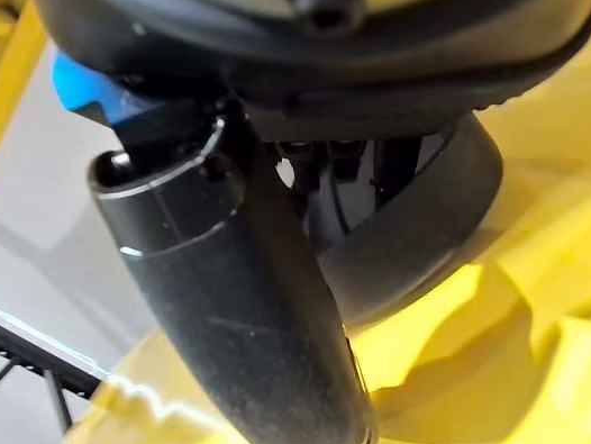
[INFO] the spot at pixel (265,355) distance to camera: 7.6 cm
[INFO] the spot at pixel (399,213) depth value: 13.3 cm
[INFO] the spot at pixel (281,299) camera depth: 7.3 cm
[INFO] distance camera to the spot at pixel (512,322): 11.9 cm
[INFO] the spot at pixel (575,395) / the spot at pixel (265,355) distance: 9.2 cm
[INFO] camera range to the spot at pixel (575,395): 9.5 cm
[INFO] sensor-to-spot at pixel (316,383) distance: 8.2 cm
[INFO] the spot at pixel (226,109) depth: 6.5 cm
